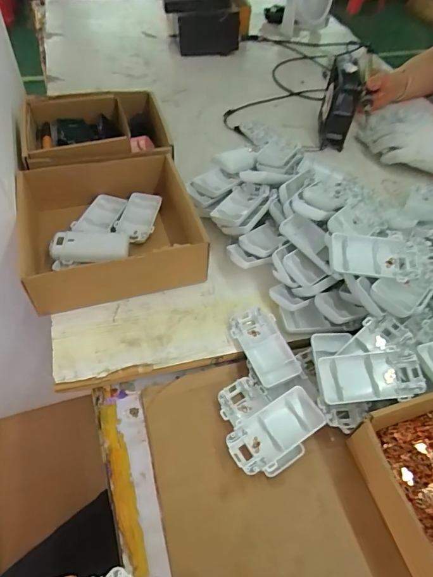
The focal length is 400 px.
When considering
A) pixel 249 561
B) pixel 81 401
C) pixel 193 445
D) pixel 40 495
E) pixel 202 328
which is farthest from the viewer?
pixel 81 401

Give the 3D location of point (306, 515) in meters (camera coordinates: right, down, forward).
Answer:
(0.080, 0.203, 0.355)

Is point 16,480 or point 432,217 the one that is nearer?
point 432,217

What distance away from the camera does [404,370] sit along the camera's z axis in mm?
391

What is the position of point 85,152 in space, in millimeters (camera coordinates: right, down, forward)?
(-176, -182, 533)

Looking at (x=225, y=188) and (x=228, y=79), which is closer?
(x=225, y=188)

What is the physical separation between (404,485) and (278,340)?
0.177 metres

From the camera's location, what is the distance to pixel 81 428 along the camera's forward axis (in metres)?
0.798

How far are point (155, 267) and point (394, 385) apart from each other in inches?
10.75

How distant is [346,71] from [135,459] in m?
0.659

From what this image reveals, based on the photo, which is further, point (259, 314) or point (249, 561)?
point (259, 314)

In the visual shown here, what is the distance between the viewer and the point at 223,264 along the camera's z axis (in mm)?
534

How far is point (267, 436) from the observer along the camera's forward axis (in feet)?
1.272

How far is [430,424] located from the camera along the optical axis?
391 millimetres

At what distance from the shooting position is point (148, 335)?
44.9 cm

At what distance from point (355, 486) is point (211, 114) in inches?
25.70

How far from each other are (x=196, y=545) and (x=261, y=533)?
2.27 inches

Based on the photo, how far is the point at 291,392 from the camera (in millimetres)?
402

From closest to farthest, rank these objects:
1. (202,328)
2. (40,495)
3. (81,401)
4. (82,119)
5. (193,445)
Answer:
(193,445)
(202,328)
(82,119)
(40,495)
(81,401)

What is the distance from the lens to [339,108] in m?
0.655

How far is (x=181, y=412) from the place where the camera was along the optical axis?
41.7 centimetres

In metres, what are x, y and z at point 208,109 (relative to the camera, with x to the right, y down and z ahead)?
(-0.015, -0.343, 0.759)

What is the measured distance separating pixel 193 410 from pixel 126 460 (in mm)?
81
